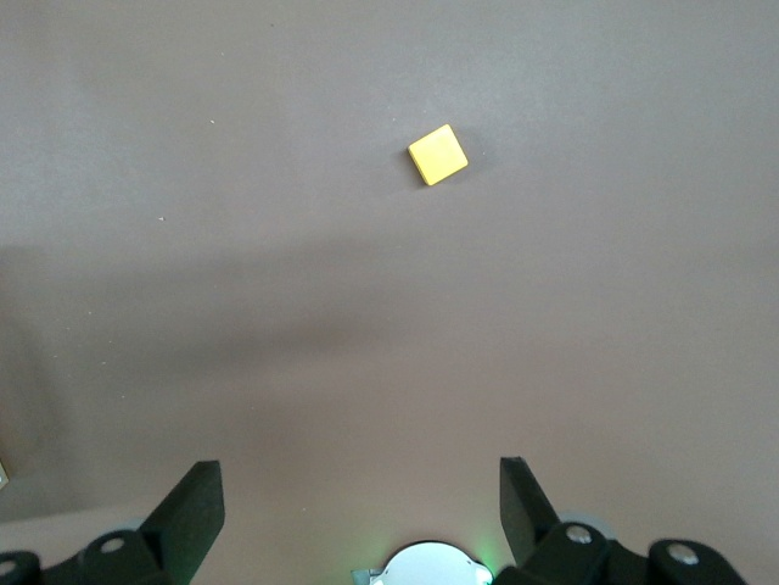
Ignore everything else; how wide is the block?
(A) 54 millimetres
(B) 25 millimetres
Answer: (A)
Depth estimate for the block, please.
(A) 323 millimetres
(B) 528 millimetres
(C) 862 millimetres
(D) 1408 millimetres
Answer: (B)
